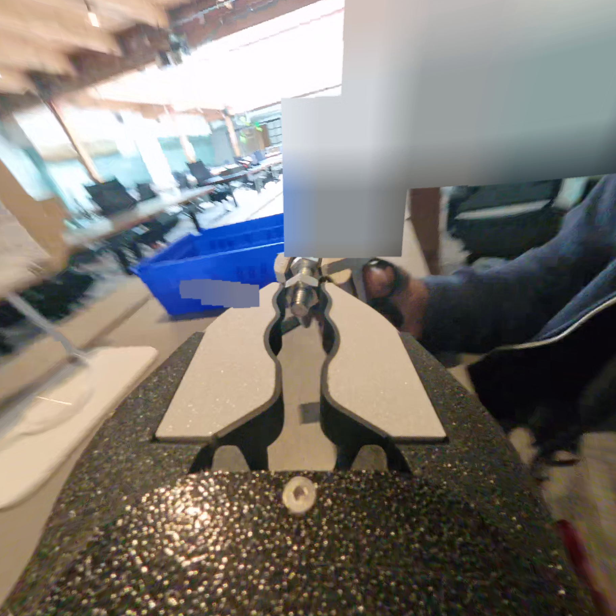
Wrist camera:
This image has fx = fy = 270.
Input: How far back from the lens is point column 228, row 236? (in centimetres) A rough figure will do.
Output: Around 62 cm.
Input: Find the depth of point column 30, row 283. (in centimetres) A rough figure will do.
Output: Around 36 cm.
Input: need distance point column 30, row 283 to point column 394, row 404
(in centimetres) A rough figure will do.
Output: Around 49 cm.
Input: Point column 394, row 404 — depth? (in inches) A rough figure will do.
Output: Around 3 in.
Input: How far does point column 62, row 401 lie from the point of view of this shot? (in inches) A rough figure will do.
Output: Around 14 in.
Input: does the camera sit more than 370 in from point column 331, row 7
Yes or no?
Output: No.
